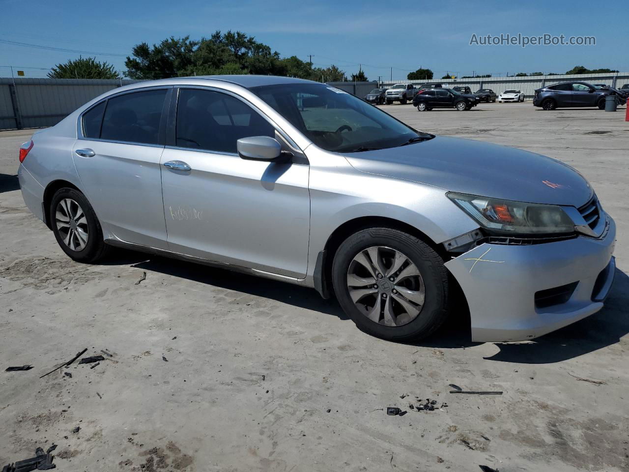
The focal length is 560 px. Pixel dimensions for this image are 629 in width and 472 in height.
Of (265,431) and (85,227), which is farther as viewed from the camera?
(85,227)

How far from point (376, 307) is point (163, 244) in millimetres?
1900

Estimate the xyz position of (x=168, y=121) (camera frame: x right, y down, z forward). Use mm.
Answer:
(-1147, -903, 4379)

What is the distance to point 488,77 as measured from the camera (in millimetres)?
66750

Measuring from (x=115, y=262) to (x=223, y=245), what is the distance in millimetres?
1796

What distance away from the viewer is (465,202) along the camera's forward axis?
3135mm

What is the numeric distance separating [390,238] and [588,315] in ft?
4.14

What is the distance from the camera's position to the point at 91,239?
16.4ft

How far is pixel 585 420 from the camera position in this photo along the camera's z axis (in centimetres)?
272

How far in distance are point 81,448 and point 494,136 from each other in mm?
15391

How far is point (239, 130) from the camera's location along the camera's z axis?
403cm

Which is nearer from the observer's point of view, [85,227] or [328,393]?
[328,393]

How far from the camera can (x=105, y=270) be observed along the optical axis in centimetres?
516

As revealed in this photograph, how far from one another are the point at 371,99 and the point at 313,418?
47427 millimetres

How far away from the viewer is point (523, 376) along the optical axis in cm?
314

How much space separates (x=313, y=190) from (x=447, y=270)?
99cm

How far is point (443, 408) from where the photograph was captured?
285 cm

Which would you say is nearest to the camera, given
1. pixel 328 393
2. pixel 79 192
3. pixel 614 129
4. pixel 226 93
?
pixel 328 393

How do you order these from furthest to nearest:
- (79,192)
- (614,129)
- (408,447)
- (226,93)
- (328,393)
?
(614,129) > (79,192) > (226,93) > (328,393) > (408,447)

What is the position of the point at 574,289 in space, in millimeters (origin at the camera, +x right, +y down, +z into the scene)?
(1490, 309, 3191)

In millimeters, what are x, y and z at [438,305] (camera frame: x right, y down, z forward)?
(722, 402, 3236)

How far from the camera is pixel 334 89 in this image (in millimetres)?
4789
